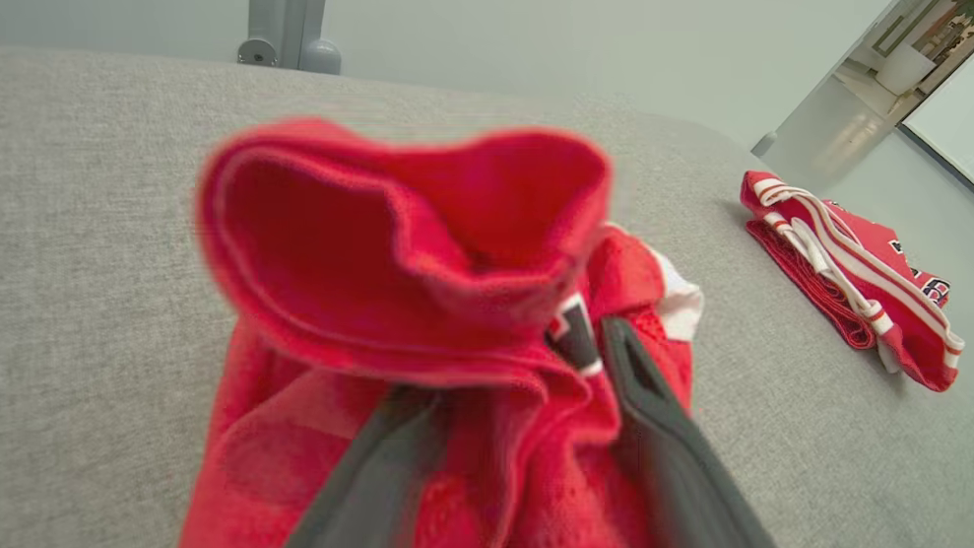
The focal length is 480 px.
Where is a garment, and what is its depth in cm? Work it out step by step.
Position in the image: (836, 250)
Opposite edges: (748, 171), (956, 368)
Span in the image = sqrt((956 - 748)**2 + (368 - 171)**2) = 286 px
Real span ~ 17.2 cm
Distance = focal length * real span / span in the image = 480 * 17.2 / 286 = 28.9 cm
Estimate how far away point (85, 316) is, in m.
0.13
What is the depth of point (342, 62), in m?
0.55
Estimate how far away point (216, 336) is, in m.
0.14
